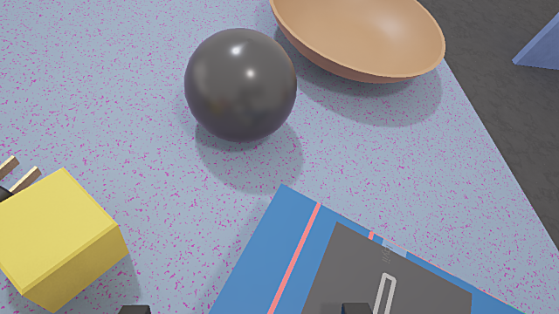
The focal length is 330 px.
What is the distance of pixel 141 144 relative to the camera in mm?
201

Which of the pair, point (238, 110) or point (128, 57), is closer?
point (238, 110)

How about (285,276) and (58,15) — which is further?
(58,15)

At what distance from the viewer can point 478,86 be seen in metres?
1.796

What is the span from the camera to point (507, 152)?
154.0cm

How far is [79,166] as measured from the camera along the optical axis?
7.24 inches

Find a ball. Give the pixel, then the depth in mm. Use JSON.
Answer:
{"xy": [240, 85], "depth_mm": 167}

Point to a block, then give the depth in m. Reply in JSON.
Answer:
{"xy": [56, 240], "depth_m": 0.126}

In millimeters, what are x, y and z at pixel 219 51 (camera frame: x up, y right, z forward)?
(54, -31, 170)

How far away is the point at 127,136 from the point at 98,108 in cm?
2.8

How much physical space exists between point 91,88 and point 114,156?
57mm

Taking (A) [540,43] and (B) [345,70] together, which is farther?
(A) [540,43]

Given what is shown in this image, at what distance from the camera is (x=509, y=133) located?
5.325 feet

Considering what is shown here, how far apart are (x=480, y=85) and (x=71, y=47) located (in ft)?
6.673

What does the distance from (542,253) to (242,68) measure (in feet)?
0.759

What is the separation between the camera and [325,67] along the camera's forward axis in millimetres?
249

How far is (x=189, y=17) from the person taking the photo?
280 mm

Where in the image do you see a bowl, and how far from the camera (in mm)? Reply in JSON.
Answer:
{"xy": [363, 37], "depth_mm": 317}

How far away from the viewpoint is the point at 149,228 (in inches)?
6.84

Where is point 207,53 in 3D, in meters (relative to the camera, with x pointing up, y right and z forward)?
(0.054, -0.037, 0.172)
